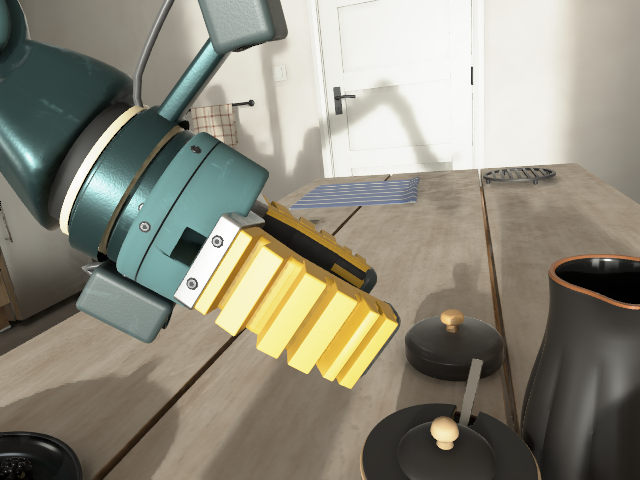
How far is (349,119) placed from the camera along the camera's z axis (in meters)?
2.556

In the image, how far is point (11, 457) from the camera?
34.5 cm

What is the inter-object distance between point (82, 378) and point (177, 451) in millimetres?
180

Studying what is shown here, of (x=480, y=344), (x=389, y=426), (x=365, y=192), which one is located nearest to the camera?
(x=389, y=426)

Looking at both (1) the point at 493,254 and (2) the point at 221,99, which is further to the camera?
(2) the point at 221,99

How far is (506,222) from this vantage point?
0.832 meters

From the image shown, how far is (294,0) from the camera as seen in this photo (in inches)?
95.98

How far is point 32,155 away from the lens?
0.150 meters

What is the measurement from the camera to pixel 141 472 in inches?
12.75

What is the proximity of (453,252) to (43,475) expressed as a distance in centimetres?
58.1

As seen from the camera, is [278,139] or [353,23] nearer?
[353,23]

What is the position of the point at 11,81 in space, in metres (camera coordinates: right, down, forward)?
(-0.106, -0.054, 0.153)

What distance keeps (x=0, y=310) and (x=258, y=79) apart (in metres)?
1.921

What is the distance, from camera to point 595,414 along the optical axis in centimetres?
22.0

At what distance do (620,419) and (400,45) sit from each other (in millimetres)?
2434

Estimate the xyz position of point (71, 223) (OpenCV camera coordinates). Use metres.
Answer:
(-0.090, -0.006, 0.162)

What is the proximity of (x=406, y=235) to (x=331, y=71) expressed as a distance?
1917mm

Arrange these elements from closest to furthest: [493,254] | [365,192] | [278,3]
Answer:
[278,3]
[493,254]
[365,192]

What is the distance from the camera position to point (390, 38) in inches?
93.05

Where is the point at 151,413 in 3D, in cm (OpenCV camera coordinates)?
(-14.7, 15.1, 39.0)

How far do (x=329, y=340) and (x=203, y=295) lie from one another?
0.161 ft

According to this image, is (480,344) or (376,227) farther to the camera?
(376,227)

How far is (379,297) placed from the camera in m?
0.571
